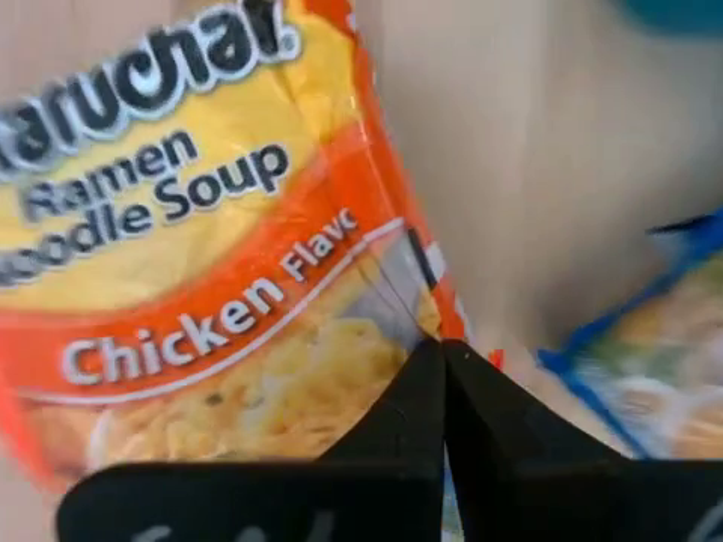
checking depth order, point x=82, y=97 or point x=561, y=363 nearer the camera?
Point x=82, y=97
Range to the yellow-and-blue packet at x=719, y=362? No need to be exact. Write numbers in words.
One hundred nineteen millimetres
camera to point x=73, y=288 distance pls
No need to be exact. Write numbers in words.
One hundred seventeen millimetres
please estimate depth for point x=187, y=389
No need to be exact. Write numbers in words.
One hundred eighteen millimetres
How far is point x=631, y=344 from me, looking through this camera? No need to be exact. Write numbers in words.
One hundred twenty-five millimetres
Estimate how far from the lens point x=175, y=306 is. No need to be exact. Write numbers in words.
One hundred sixteen millimetres
In this picture, how far from the camera is point x=205, y=356? No need to be exact. Write numbers in words.
One hundred seventeen millimetres
From point x=175, y=306, how far is the yellow-and-blue packet at x=719, y=362? No need to be exact. Write numbers in words.
One hundred thirty-six millimetres
